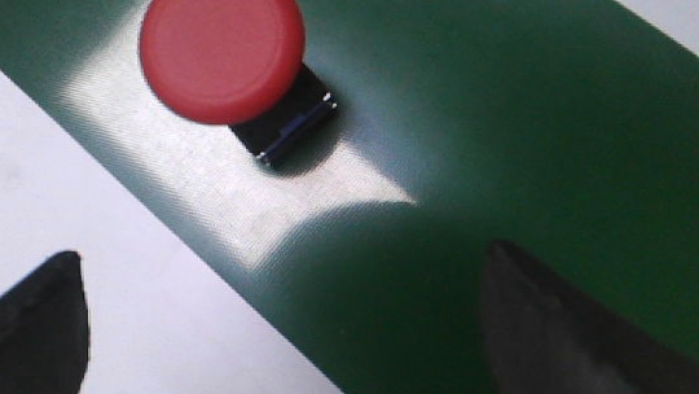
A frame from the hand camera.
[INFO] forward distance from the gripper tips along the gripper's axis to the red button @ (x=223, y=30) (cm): 3.6
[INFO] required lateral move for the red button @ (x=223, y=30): left
